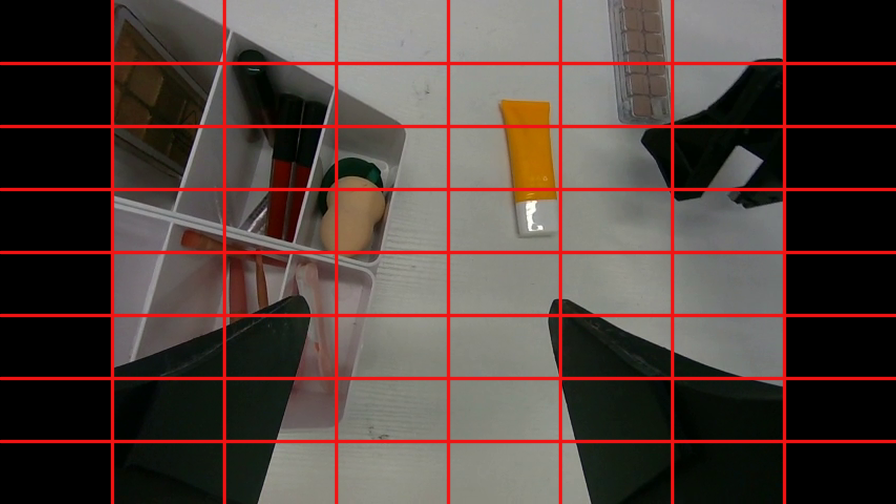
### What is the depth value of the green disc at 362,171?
Approximately 280 mm.

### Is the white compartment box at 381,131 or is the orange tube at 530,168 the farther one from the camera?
The orange tube.

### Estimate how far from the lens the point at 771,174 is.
Approximately 266 mm.

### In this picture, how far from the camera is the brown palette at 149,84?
Approximately 211 mm.

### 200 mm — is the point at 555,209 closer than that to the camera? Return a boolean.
False

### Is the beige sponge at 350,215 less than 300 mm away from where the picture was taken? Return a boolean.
True

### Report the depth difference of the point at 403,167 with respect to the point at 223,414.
Approximately 231 mm.

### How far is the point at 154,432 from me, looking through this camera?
Approximately 72 mm.

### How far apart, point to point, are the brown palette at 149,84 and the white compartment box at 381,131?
Approximately 126 mm.

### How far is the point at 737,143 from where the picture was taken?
Approximately 262 mm.

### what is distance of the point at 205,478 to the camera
Approximately 87 mm.

